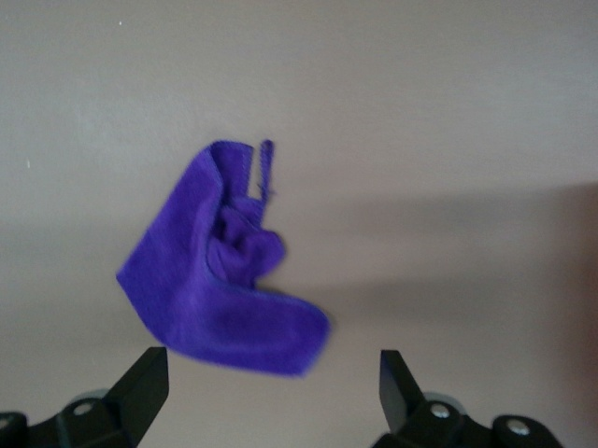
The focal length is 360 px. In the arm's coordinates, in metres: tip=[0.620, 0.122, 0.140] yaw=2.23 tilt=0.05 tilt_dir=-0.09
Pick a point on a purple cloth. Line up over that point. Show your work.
Purple cloth: at (188, 277)
Spot straight below the gripper: (291, 272)
Error right in the picture ≈ -0.080 m
Error up in the picture ≈ 0.003 m
Picture right, in the arm's axes = (cos(yaw), sin(yaw)) = (cos(2.23), sin(2.23)) = (-0.612, 0.790)
Picture up, in the arm's axes = (-sin(yaw), cos(yaw)) = (-0.790, -0.612)
Move = error right × picture right + error up × picture up = -0.080 × (-0.612, 0.790) + 0.003 × (-0.790, -0.612) = (0.047, -0.065) m
Target = tip + move = (0.620, 0.122) + (0.047, -0.065) = (0.667, 0.057) m
Length of the move = √(0.047² + (-0.065)²) = 0.080 m
Lined up to begin with (within 0.02 m)? 0.080 ≥ 0.02, so no
